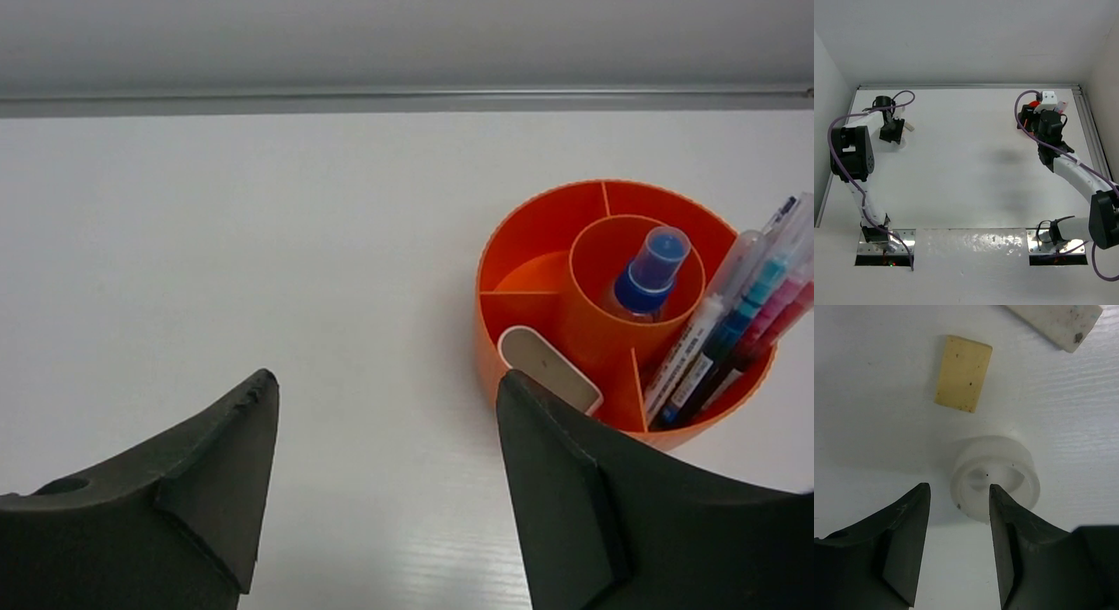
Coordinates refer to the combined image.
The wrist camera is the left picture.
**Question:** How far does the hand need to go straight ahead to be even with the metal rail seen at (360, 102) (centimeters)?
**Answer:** ~40 cm.

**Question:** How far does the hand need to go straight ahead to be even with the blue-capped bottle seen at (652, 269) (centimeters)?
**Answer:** ~8 cm.

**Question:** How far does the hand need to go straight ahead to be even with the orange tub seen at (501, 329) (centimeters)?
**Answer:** ~11 cm.

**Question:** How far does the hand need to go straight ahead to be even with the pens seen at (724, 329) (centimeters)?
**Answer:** ~7 cm.

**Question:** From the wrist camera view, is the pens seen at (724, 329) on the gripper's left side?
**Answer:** No.

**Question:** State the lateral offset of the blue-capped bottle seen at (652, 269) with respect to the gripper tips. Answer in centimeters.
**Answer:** Right by 11 cm.

